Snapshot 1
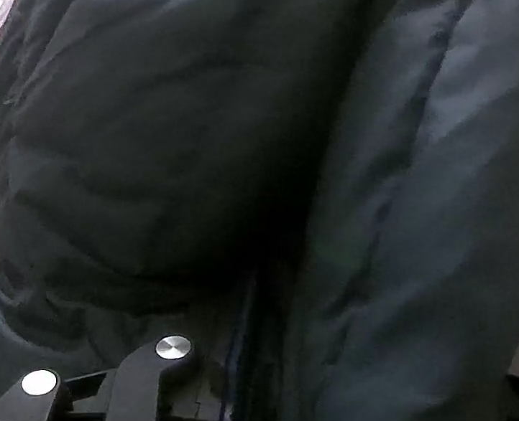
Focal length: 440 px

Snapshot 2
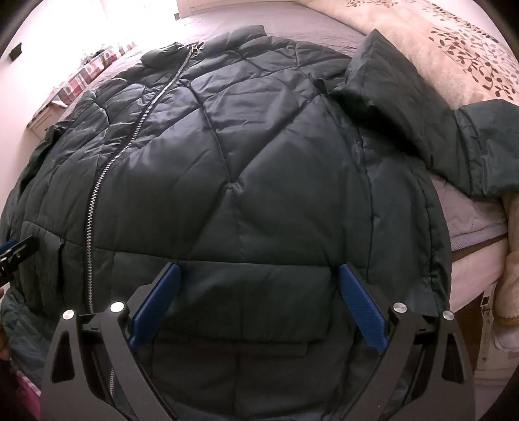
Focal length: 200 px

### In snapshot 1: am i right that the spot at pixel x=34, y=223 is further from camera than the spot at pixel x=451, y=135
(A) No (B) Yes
(B) Yes

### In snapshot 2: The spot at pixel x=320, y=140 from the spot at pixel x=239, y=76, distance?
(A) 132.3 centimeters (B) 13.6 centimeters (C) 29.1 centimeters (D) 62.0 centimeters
(B) 13.6 centimeters

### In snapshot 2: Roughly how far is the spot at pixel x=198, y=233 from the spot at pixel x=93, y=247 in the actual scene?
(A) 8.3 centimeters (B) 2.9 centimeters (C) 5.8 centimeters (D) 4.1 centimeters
(A) 8.3 centimeters

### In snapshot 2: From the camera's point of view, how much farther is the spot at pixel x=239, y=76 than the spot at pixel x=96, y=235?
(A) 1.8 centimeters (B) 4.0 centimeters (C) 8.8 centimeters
(C) 8.8 centimeters

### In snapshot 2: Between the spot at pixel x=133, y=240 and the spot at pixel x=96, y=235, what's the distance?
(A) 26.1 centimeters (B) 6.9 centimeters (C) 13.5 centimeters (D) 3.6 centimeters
(D) 3.6 centimeters

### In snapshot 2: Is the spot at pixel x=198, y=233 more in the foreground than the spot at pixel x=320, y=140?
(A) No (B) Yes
(B) Yes

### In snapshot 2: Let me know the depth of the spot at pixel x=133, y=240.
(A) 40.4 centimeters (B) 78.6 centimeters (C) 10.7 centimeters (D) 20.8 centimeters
(C) 10.7 centimeters

